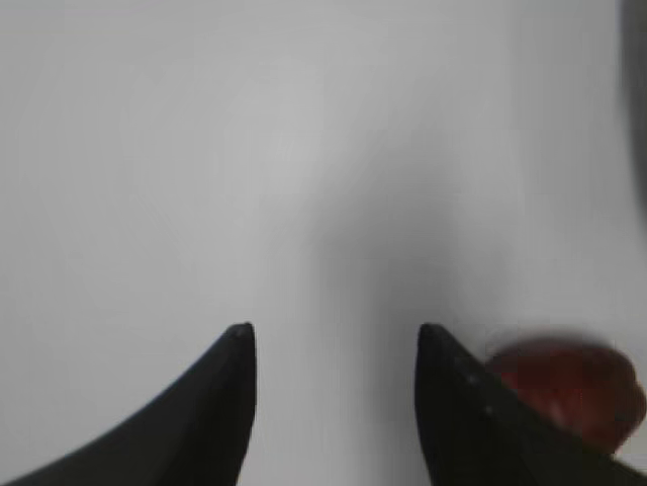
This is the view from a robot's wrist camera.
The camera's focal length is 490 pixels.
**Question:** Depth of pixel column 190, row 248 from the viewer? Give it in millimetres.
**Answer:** Somewhere near 325 millimetres.

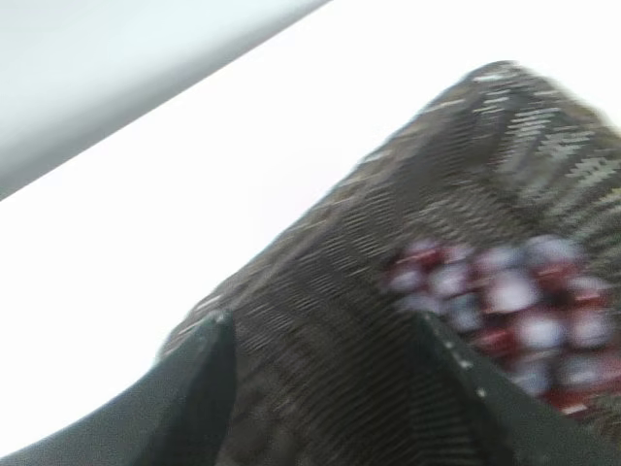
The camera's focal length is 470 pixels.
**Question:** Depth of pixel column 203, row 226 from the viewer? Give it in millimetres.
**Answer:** Somewhere near 346 millimetres.

